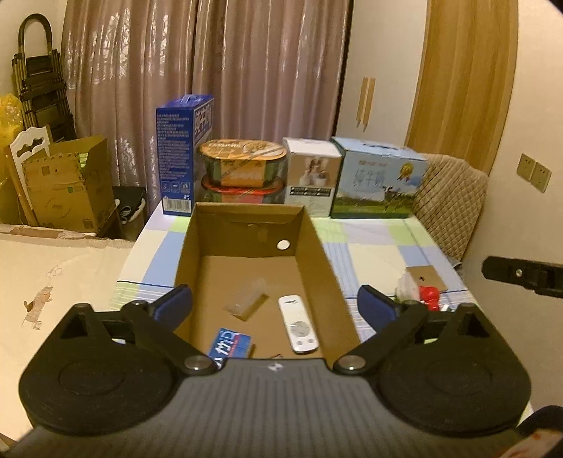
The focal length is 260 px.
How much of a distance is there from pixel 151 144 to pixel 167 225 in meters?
1.145

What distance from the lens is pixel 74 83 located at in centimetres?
122.0

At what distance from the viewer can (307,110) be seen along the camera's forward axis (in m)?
1.515

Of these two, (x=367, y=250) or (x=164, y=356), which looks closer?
(x=164, y=356)

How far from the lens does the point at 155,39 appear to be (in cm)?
116.0

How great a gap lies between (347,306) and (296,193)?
16.16 inches

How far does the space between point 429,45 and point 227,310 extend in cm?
93.6

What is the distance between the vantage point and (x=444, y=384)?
0.044 metres

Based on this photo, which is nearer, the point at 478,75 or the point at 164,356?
the point at 164,356

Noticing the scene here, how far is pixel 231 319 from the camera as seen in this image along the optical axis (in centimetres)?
41.9

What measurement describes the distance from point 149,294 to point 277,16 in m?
1.511

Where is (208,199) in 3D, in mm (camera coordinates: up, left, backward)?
(59, 168, -643)

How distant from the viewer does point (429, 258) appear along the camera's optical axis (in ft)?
1.998

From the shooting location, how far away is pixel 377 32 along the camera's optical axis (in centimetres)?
89.0

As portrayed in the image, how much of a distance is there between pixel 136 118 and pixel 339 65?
4.259ft

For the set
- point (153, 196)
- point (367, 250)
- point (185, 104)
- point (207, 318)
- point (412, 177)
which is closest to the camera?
point (207, 318)

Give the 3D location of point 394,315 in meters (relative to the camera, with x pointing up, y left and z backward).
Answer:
(-0.036, -0.047, -0.092)

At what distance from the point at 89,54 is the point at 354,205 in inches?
72.17

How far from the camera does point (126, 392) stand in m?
0.043

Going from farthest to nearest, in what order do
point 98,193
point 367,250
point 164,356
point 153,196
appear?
point 153,196 → point 98,193 → point 367,250 → point 164,356

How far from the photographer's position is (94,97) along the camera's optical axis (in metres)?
1.285

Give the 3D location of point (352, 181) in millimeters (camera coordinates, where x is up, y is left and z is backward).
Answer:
(109, -201, -666)

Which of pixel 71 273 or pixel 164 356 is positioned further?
pixel 71 273
